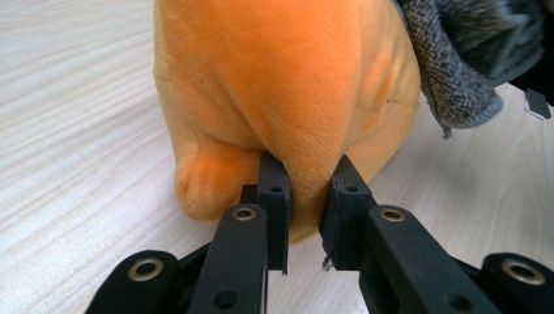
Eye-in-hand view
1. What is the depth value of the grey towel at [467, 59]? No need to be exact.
About 0.13 m.
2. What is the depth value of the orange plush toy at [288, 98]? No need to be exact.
About 0.08 m.
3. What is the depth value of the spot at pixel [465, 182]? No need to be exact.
About 0.21 m.
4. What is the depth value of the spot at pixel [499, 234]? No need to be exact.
About 0.19 m.
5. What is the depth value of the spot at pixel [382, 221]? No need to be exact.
About 0.07 m.
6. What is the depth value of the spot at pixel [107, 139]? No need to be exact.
About 0.16 m.
